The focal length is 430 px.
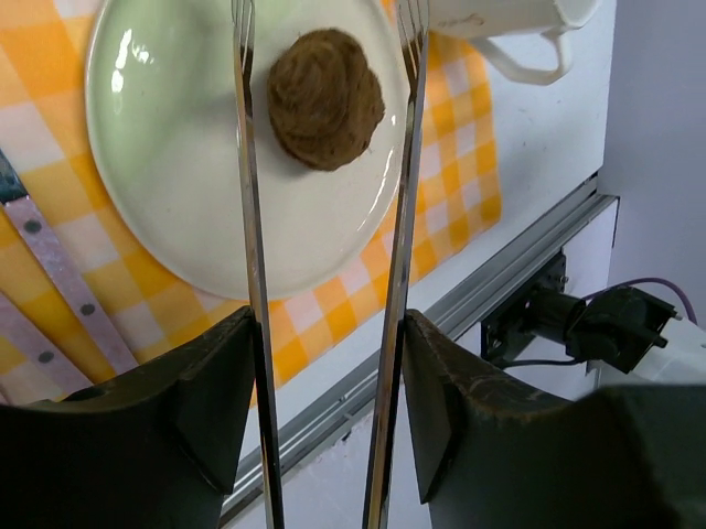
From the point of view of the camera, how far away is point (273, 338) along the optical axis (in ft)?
0.957

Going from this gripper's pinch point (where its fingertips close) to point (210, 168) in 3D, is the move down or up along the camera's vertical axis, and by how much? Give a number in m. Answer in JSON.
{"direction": "up", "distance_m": 0.072}

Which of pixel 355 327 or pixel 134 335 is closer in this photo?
pixel 134 335

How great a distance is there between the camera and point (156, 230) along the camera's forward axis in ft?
0.731

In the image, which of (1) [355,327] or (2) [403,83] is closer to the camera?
(2) [403,83]

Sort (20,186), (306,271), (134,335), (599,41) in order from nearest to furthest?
(20,186), (134,335), (306,271), (599,41)

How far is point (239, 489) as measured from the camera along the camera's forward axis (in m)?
0.327

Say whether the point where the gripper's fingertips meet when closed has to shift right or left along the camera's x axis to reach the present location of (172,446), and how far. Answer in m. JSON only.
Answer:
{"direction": "left", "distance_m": 0.026}

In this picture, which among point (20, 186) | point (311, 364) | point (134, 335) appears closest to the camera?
point (20, 186)

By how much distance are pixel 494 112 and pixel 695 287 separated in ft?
1.735

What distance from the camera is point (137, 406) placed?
0.066 m

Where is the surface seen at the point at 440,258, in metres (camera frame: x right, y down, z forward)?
(0.088, -0.009, 0.397)

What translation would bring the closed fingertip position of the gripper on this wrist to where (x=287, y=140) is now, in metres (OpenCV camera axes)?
(-0.025, -0.085, 0.082)

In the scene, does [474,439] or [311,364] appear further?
[311,364]

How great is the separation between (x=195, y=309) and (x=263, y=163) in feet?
0.309

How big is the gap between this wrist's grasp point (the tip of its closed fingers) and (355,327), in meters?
0.195

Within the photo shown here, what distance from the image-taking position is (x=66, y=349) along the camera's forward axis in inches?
8.32

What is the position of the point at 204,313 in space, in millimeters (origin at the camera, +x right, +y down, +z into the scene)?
(-83, 27, 256)

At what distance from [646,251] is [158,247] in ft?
2.526

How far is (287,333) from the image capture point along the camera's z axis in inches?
11.76

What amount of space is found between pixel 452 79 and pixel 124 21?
249 mm

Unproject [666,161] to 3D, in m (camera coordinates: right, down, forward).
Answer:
(0.470, -0.156, 0.624)

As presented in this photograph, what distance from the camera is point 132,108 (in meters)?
0.203

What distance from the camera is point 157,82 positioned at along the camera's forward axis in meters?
0.208

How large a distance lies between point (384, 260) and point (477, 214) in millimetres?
125

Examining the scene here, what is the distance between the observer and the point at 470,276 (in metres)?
0.467

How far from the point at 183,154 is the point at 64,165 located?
54 millimetres
